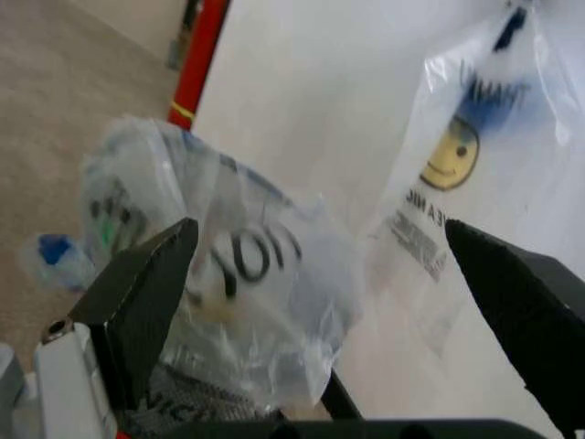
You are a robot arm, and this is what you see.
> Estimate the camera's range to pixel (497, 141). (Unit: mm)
395 millimetres
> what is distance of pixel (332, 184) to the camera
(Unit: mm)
612 millimetres
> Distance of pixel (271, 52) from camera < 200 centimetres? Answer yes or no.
Yes
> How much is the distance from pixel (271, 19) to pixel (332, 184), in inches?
16.4 inches
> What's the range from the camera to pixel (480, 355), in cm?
41.4 centimetres
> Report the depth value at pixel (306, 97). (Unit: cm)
68.1 centimetres
